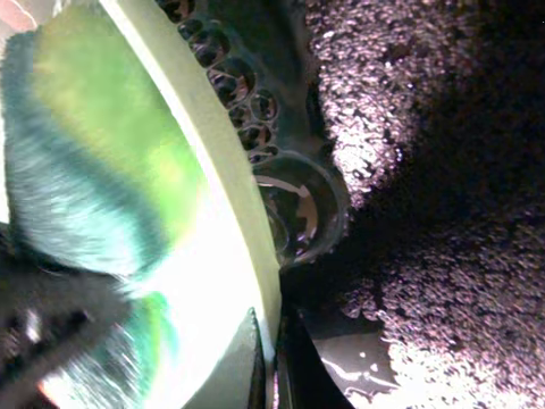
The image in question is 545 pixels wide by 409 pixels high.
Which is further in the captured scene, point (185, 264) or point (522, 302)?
point (185, 264)

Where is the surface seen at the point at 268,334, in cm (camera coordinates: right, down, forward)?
(-0.1, 2.9, 8.3)

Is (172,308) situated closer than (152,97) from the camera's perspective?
No

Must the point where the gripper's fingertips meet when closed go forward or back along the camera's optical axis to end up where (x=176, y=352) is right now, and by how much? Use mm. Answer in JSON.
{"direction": "forward", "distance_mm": 26}

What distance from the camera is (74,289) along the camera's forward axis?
0.305 ft

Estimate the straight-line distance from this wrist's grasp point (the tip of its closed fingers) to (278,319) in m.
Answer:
0.011

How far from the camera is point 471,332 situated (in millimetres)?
77

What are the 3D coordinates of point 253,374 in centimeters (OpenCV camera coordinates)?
(-0.3, 2.9, 6.3)

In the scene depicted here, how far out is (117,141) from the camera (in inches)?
3.43

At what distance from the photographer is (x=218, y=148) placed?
0.272ft

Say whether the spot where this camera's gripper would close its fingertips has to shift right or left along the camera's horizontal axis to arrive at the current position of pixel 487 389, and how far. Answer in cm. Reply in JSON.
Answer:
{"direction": "right", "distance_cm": 5.0}

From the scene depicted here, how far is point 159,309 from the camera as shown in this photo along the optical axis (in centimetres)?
11.4

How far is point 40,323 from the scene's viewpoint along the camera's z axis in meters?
0.086

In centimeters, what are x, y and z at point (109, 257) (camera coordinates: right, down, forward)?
(-4.4, 1.4, 9.9)

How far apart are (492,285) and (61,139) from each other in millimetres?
96

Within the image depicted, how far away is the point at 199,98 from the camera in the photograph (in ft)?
0.268

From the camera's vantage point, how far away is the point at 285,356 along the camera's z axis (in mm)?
69

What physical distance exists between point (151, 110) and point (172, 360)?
0.271ft

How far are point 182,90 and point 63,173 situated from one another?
3.6cm

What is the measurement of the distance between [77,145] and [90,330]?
0.050 m

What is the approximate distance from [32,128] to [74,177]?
14 mm

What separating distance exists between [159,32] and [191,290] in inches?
2.80

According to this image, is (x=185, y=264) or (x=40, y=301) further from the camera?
(x=185, y=264)

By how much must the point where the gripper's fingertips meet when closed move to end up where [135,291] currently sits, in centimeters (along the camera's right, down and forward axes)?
(-3.9, -0.9, 1.3)

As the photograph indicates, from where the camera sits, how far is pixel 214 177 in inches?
3.22
